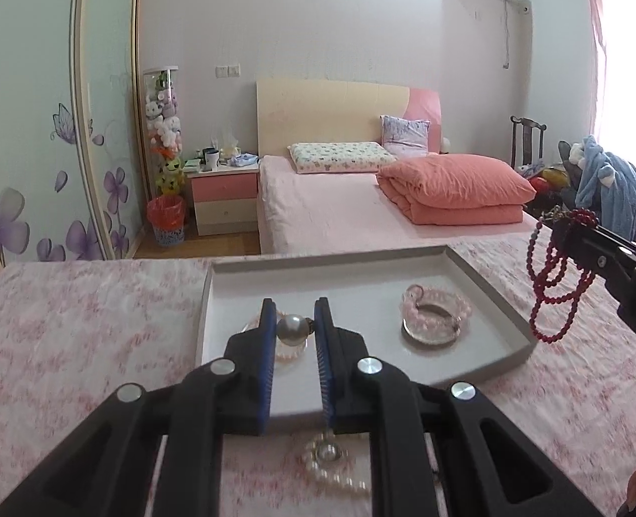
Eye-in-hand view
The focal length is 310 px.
### What's the camera depth reading for the folded orange quilt at pixel [457, 187] in m? Roughly is fine. Number only.
1.2

### Could you tell me how far apart the pink floral cloth at pixel [47, 337] and the folded orange quilt at pixel [457, 187] really are in m? Roughly is fine. Number only.
1.4

### Along the camera's optical axis, how much farther is the bed at pixel [347, 212] than the pearl bead at pixel [292, 328] in m? Roughly is fine. Number only.
1.2

### Camera distance of the grey tray at pixel [487, 367] in m? Roughly is fine. Number only.
0.2

### Camera-to-metal cuff at pixel [437, 315] range in m? Roughly is fine. Number only.
0.3

### Determine the distance from the spot at pixel [490, 235] to the bed at pixel [347, 212]. I need it in m. Roughly is fine. Number only.
0.7

### In this image, which is closer: the spot at pixel [199, 102] or the pink floral cloth at pixel [47, 337]?
pink floral cloth at pixel [47, 337]

### distance from the metal cuff at pixel [437, 315] to the grey tray at pixel [487, 367] in m? Roughly is fine. Number only.
0.1

